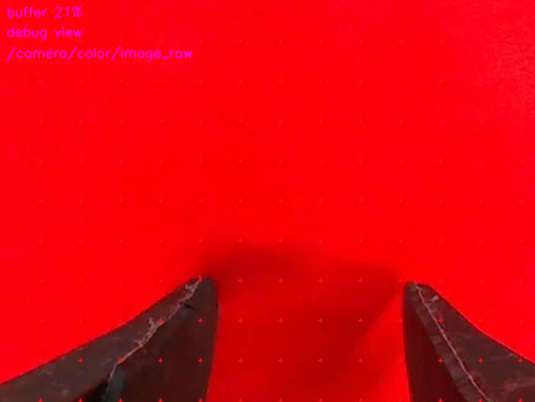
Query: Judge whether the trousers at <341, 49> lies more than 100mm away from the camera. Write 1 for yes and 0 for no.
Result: 1
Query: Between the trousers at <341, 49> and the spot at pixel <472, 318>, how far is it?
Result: 88mm.
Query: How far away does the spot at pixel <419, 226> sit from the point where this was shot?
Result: 169mm.
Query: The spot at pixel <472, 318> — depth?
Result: 179mm.
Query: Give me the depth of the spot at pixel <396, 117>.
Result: 158mm.
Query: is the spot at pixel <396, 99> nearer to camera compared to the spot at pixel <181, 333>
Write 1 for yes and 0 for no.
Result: 0
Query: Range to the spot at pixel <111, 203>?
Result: 166mm.
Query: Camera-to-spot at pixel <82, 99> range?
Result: 156mm.
